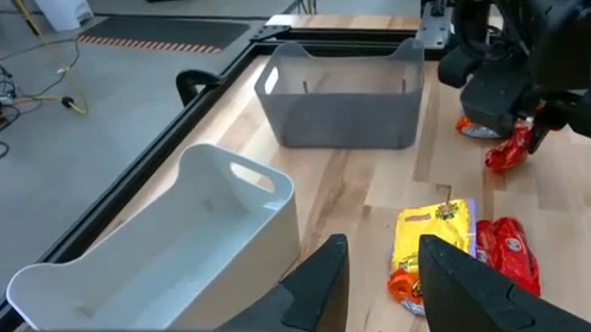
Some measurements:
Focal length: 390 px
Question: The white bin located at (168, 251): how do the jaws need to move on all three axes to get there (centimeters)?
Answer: 19.3cm left / 14.1cm down / 24.2cm forward

